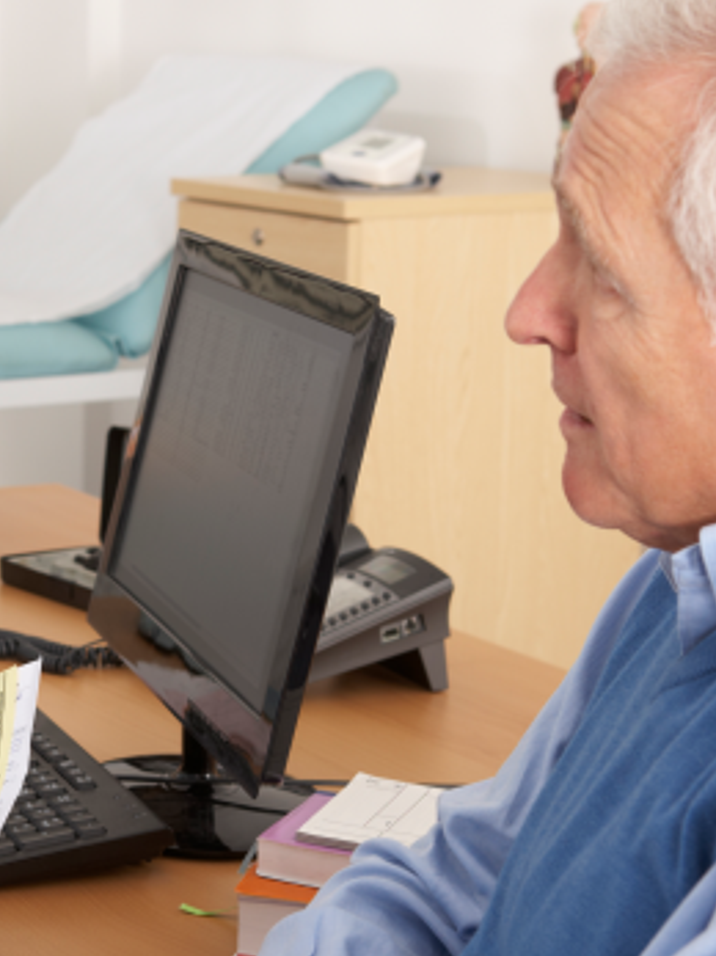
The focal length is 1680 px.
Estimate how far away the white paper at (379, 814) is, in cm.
123.0
